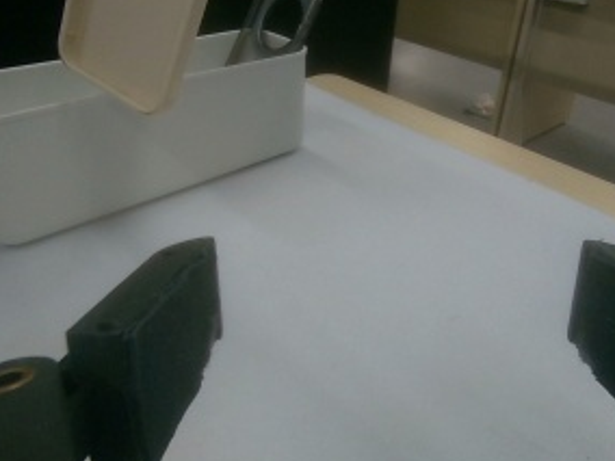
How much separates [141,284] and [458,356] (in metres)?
0.217

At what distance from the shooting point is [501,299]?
0.288 m

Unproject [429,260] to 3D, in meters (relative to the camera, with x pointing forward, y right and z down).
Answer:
(0.322, 0.086, 0.021)

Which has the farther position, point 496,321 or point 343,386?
point 496,321

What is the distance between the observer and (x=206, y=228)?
14.16 inches

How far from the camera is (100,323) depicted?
0.068 m

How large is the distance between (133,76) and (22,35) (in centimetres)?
69.9

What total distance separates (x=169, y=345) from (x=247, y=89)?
33.9cm

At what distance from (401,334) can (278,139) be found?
0.756 ft

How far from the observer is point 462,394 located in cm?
23.5

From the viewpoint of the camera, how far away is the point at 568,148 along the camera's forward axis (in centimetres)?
192.6

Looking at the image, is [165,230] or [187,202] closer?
[165,230]

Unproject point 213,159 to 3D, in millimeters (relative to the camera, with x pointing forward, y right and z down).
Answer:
(401, -77, -59)

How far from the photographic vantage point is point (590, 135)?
2.022 metres

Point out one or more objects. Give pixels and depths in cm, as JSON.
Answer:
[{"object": "bin", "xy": [111, 135], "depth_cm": 34.2}, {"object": "beige case", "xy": [133, 31], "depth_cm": 28.1}]

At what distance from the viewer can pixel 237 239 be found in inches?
13.74

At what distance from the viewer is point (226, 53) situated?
46.5 centimetres

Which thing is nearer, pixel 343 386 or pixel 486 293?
pixel 343 386
